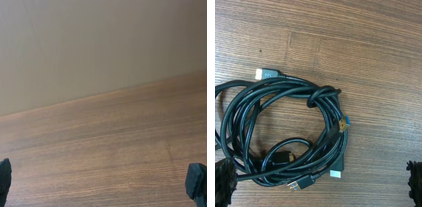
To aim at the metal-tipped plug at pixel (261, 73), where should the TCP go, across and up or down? left 0.078 meters, up 0.007 meters
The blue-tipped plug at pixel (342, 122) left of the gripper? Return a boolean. false
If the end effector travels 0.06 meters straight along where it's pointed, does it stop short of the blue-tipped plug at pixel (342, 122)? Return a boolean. true
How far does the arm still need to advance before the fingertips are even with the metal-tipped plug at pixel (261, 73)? 0.145 meters
